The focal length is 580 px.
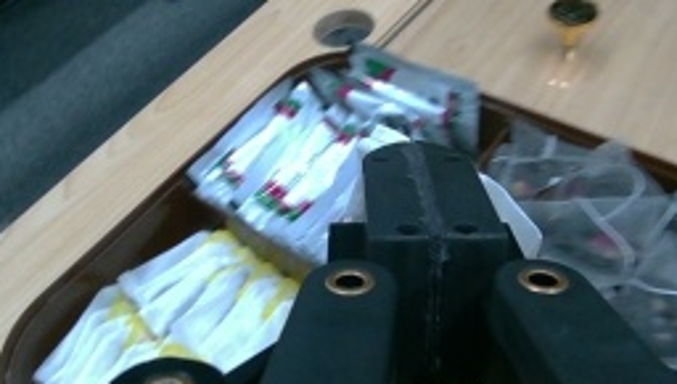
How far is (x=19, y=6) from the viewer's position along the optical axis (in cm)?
199.5

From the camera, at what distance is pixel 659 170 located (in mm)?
249

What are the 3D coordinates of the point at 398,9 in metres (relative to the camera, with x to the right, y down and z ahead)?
(0.049, -0.148, 0.467)

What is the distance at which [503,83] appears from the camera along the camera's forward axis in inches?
15.37

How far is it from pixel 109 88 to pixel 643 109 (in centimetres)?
152.1

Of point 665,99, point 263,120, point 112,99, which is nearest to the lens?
point 263,120

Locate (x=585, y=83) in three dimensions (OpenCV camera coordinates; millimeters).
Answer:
(166, -72, 376)

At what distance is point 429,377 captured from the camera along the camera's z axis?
0.295 feet

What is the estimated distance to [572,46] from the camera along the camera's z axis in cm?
39.8

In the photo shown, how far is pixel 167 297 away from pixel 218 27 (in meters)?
1.535

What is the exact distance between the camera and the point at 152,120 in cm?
43.6

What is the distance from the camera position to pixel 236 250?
309 mm

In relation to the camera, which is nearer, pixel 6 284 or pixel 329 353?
pixel 329 353

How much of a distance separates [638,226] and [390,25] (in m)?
0.282

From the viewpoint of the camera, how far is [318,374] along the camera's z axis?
60 millimetres

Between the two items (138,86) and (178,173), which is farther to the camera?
(138,86)

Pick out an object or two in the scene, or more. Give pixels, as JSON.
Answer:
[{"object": "white packet", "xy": [509, 218]}]
